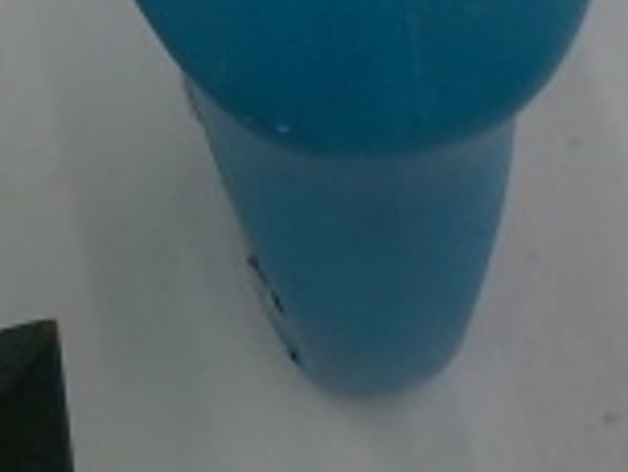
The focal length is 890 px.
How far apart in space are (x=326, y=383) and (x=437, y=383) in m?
0.030

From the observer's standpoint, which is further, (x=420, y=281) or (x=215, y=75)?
(x=420, y=281)

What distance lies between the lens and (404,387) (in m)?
0.213

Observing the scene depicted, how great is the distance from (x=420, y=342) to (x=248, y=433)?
7.0 centimetres

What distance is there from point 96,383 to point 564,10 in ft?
0.570

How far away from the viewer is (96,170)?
24.9 cm

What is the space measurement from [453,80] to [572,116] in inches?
6.76

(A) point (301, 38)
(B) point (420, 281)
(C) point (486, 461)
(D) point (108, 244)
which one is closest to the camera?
(A) point (301, 38)

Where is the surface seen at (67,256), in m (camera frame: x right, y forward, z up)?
(-0.064, 0.240, -0.006)

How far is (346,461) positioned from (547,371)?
56 millimetres

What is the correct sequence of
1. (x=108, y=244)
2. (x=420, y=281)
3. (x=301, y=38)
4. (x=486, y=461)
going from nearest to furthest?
(x=301, y=38) < (x=420, y=281) < (x=486, y=461) < (x=108, y=244)

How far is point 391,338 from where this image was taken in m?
0.160

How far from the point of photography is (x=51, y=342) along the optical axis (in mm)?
93

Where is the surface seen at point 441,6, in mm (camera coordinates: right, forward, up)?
(11, 80, 20)

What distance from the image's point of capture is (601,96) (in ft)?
0.804

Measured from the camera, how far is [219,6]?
0.265ft

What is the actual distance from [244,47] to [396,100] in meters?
0.015

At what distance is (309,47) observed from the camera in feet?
0.265

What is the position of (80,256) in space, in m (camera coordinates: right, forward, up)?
(-0.061, 0.240, -0.006)

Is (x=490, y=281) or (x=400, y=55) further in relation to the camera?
(x=490, y=281)

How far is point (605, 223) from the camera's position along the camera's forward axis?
23.3 centimetres

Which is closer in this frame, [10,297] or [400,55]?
[400,55]

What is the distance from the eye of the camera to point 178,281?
236mm
